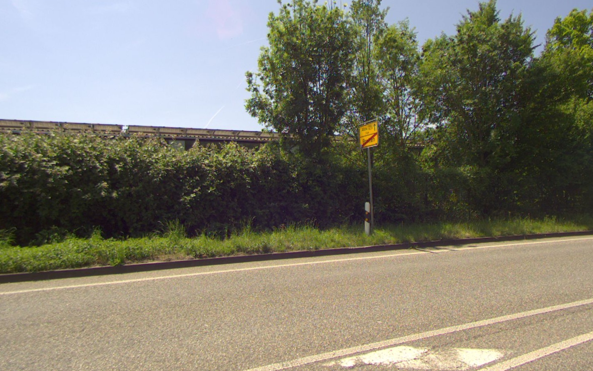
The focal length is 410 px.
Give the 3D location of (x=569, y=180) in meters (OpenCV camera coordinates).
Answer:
(13.30, -0.24, 20.95)

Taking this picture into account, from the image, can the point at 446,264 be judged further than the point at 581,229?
No

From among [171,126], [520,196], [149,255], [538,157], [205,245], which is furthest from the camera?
[171,126]

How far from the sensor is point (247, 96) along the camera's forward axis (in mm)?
14634

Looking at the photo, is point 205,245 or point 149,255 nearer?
point 149,255

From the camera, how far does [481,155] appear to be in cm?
2032

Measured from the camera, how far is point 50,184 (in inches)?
339

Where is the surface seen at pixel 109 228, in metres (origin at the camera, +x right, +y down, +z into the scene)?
(-4.66, 1.03, 10.09)

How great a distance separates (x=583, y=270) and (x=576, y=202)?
15.3 meters

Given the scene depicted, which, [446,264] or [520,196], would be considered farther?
[520,196]

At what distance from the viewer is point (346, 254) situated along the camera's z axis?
896 centimetres

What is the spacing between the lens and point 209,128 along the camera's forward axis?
25.7 metres

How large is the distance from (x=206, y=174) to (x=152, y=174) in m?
1.45

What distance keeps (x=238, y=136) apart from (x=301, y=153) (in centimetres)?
1227

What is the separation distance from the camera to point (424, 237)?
1089 centimetres

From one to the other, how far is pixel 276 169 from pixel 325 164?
1949 millimetres

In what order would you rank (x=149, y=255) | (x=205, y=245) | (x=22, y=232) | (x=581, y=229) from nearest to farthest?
(x=149, y=255) < (x=205, y=245) < (x=22, y=232) < (x=581, y=229)

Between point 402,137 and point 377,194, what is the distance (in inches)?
165

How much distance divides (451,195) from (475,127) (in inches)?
162

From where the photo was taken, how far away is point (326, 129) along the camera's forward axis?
1372cm

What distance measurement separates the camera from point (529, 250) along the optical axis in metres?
9.90

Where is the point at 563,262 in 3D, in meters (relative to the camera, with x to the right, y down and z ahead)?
(5.19, 1.44, 8.37)

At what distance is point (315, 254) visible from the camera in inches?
350
